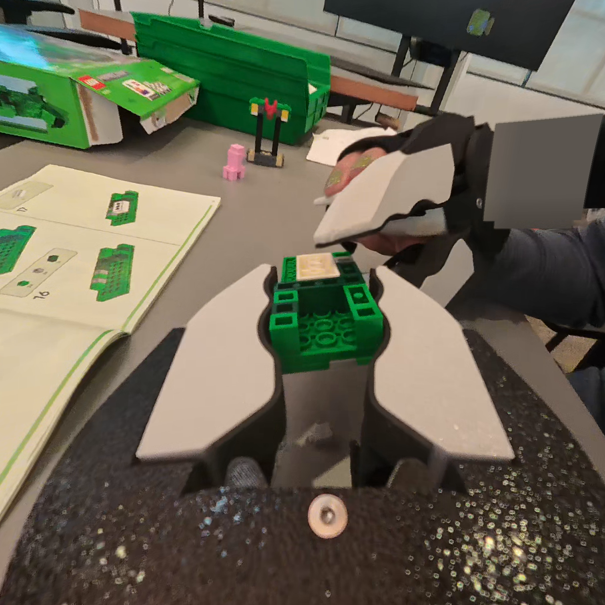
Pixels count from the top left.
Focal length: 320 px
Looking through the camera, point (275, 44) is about 63.3 centimeters away.
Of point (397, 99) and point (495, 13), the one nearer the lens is point (397, 99).
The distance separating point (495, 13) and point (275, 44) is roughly 253.7 centimeters.
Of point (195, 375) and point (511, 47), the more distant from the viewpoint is point (511, 47).
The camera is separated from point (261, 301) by 10.5 centimeters.
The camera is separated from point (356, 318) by 9.3 centimeters.
